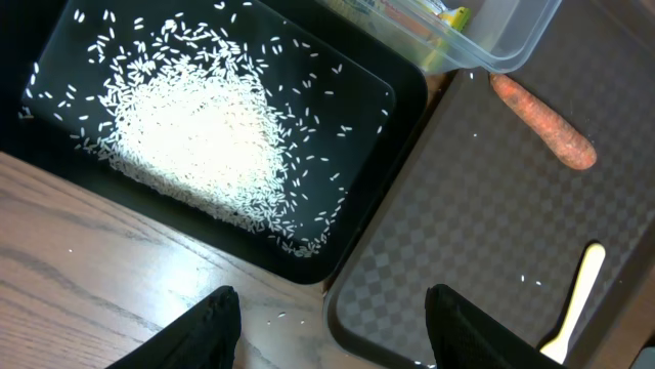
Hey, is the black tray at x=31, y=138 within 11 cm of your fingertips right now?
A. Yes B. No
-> B
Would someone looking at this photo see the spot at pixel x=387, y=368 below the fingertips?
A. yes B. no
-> A
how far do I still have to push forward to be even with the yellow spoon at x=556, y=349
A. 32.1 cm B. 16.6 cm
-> B
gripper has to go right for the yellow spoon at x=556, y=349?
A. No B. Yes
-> B
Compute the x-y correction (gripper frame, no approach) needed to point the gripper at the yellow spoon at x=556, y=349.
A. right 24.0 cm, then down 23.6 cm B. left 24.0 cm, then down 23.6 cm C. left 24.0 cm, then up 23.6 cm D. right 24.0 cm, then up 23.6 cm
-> A
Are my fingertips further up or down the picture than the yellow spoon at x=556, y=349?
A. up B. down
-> A
